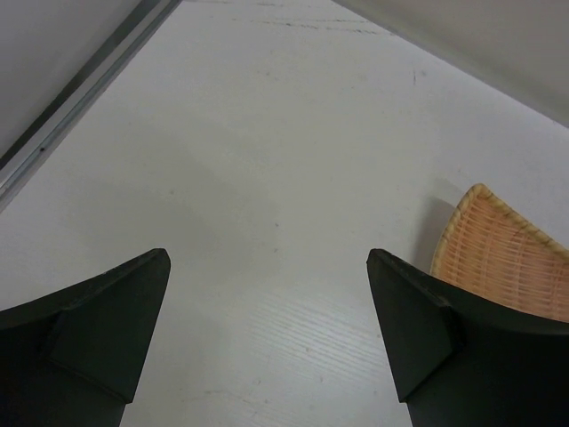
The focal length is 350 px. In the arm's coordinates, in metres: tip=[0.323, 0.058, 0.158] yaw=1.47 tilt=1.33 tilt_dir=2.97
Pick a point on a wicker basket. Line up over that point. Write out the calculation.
Wicker basket: at (494, 255)
Where the gripper would land: (221, 314)
Gap right in the picture ≈ 0.272 m
Gap up in the picture ≈ 0.067 m
Picture right, in the arm's axes = (cos(yaw), sin(yaw)) = (cos(1.47), sin(1.47)) = (0.101, 0.995)
Picture up, in the arm's axes = (-sin(yaw), cos(yaw)) = (-0.995, 0.101)
Move = gap right * picture right + gap up * picture up = 0.272 * (0.101, 0.995) + 0.067 * (-0.995, 0.101) = (-0.039, 0.277) m
Target = tip + move = (0.323, 0.058) + (-0.039, 0.277) = (0.284, 0.335) m
Length of the move = sqrt((-0.039)^2 + 0.277^2) = 0.280 m
Lined up to begin with (within 0.02 m)? 0.280 >= 0.02, so no
